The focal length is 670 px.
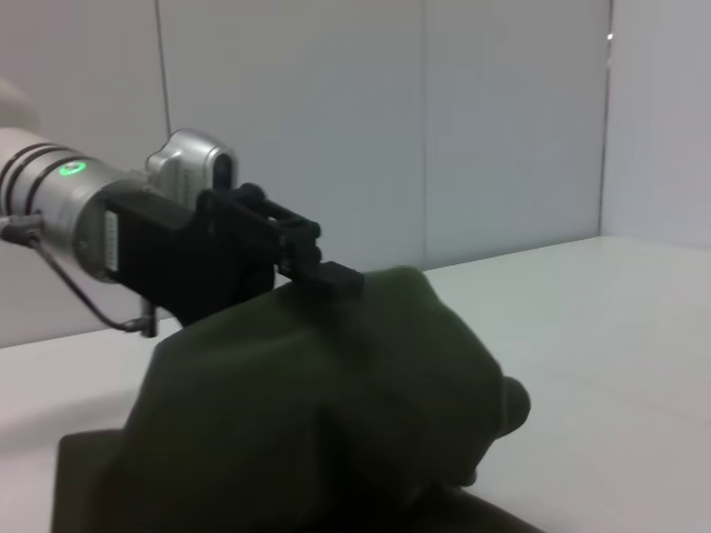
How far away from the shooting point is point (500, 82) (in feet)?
3.613

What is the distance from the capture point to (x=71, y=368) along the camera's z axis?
0.686 metres

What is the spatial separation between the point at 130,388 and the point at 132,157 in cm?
30.4

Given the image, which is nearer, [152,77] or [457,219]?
[152,77]

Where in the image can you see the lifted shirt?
(311, 411)

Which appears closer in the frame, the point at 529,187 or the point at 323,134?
the point at 323,134

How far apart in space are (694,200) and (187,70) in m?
0.829

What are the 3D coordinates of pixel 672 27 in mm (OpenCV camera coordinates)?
(504, -392, 1104)

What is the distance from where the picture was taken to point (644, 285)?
91.5 centimetres

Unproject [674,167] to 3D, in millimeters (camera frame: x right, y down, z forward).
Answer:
(525, -170, 1142)

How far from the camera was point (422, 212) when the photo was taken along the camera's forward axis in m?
1.064

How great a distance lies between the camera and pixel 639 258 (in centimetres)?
108.6

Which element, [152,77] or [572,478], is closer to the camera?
[572,478]

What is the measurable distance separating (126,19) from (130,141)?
5.37 inches

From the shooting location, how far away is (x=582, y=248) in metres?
1.193

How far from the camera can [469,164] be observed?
3.607ft

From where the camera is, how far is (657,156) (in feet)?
3.829

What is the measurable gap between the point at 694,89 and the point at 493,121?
321 mm
